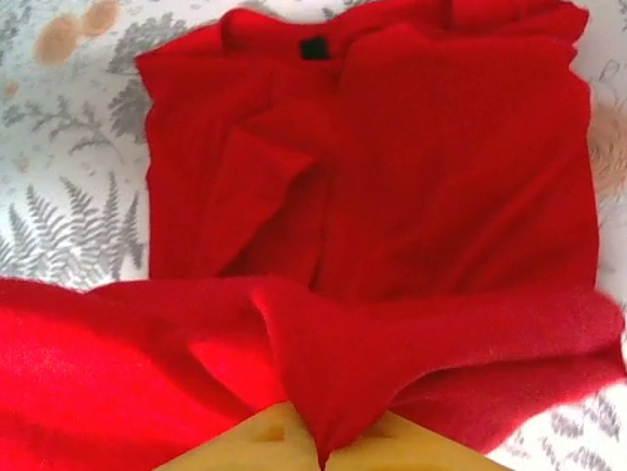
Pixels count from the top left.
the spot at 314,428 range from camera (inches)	3.2
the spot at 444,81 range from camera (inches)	10.3
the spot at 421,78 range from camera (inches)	10.5
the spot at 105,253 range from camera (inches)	14.3
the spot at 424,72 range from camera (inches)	10.5
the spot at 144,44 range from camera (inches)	15.2
